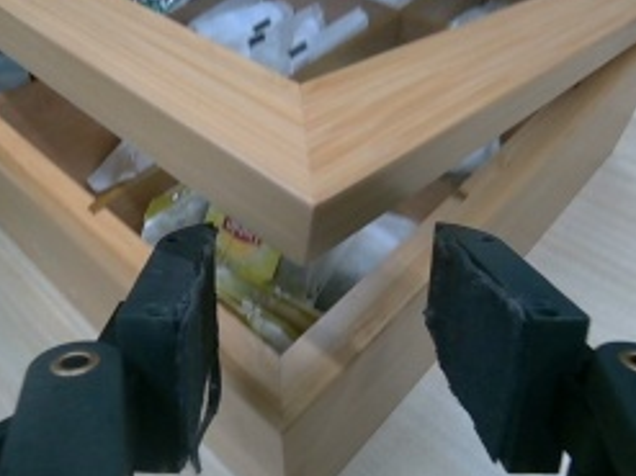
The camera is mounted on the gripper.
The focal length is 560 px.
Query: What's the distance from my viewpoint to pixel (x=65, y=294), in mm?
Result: 211 millimeters
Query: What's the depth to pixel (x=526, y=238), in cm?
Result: 21.1 centimeters
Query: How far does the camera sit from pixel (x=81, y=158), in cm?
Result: 21.8 centimeters
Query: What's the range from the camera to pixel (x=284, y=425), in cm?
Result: 11.2 centimeters
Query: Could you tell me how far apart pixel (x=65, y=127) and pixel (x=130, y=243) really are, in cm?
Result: 9.2 centimeters
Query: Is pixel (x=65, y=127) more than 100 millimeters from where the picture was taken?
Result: Yes
